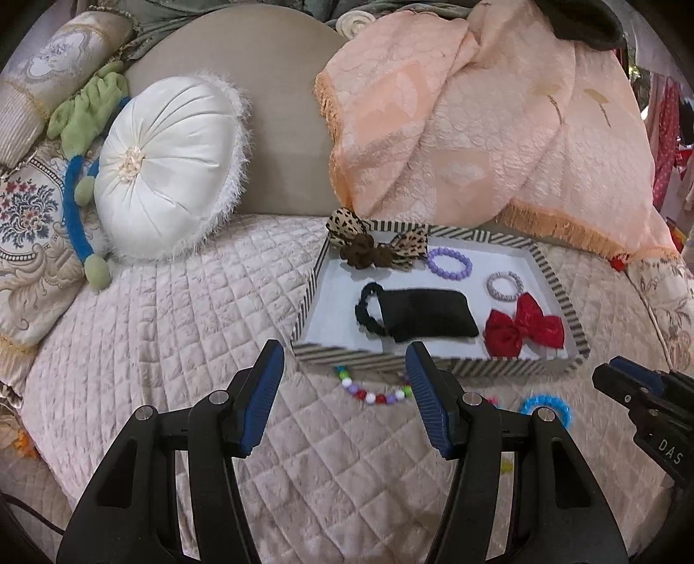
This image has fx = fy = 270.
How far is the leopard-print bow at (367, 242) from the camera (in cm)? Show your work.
Actual span ≈ 13.7 cm
Edge pixels: (328, 232), (425, 257)
Apparent span = √((425 - 328)² + (257 - 232)²) = 100 px
Depth = focal length · actual span / apparent span = 270 · 13.7 / 100 = 37.0 cm
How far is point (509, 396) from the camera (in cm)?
21.8
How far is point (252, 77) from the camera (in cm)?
37.3
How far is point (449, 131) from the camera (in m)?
0.352
